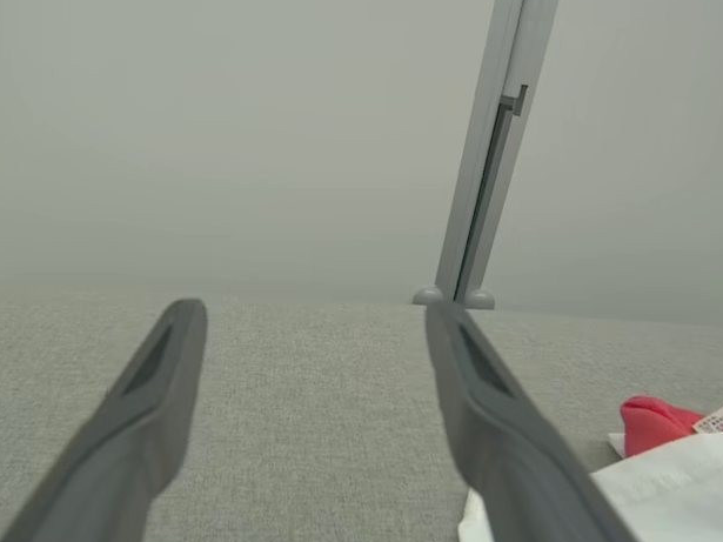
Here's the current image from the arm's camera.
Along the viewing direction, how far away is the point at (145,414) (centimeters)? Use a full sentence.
The camera sees the point at (145,414) at a depth of 7.5 cm.
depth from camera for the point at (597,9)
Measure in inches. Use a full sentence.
In this image, the depth of the point at (597,9) is roughly 24.6 in.
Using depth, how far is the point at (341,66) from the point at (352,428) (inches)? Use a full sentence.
distance from the point at (341,66) to the point at (352,428) is roughly 17.6 in
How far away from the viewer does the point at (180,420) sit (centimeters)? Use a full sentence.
From where the picture was taken, the point at (180,420) is about 8.3 cm away.
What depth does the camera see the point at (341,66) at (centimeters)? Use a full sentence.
Measured from the camera, the point at (341,66) is 62.1 cm away.
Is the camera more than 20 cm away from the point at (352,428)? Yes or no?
yes
